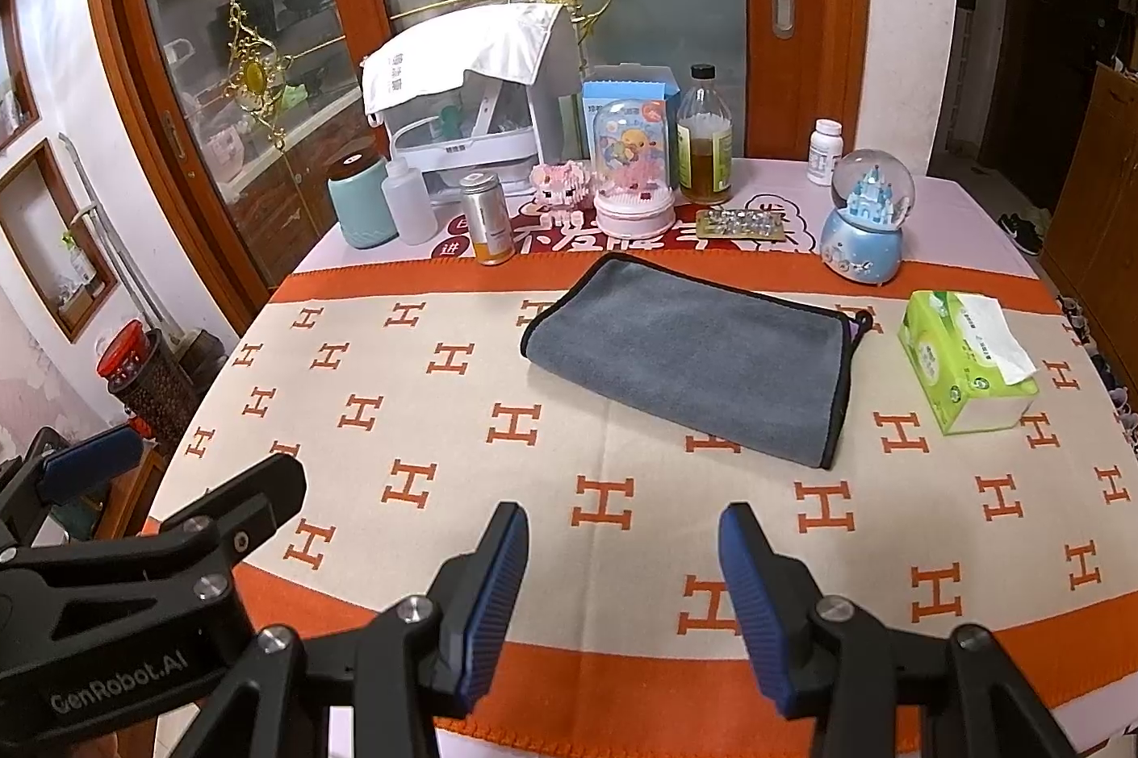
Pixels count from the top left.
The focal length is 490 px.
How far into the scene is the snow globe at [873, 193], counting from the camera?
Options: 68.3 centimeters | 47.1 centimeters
47.1 centimeters
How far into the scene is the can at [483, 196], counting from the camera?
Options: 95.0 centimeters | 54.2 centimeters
54.2 centimeters
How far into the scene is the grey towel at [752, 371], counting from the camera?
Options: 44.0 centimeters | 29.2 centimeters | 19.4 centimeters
44.0 centimeters
